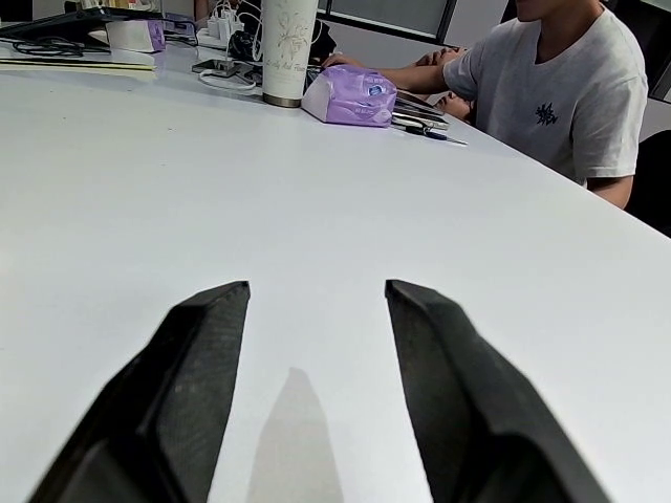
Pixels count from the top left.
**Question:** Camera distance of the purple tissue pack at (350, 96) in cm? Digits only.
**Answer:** 45

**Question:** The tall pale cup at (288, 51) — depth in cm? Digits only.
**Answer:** 45

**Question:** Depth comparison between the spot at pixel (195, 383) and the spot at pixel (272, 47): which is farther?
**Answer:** spot at pixel (272, 47)

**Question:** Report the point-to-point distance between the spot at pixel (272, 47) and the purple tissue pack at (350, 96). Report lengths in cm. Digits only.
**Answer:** 13

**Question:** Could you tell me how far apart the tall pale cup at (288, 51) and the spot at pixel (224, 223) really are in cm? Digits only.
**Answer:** 38

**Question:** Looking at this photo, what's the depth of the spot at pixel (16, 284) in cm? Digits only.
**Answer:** 13

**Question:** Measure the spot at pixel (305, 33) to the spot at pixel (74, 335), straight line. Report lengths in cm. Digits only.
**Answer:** 49

